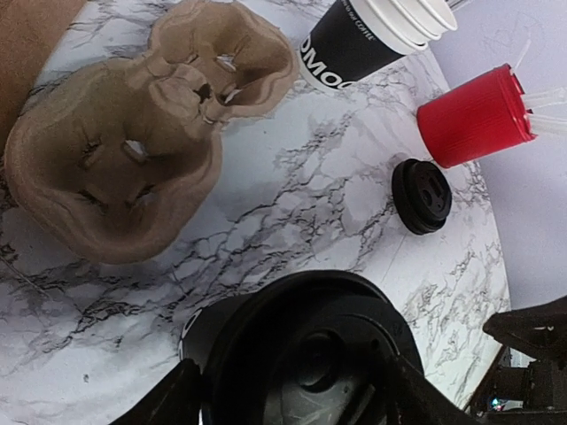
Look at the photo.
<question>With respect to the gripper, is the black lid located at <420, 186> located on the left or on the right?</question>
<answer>I'm going with right.</answer>
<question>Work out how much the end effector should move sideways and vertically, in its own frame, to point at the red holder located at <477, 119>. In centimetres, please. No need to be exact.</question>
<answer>It's 24 cm to the right and 7 cm up in the gripper's frame.</answer>
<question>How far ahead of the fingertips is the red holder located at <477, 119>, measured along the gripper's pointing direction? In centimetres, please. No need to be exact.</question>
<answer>About 28 cm along the axis.</answer>
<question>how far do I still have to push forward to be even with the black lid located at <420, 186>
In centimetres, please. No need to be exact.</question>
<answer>23 cm or so.</answer>
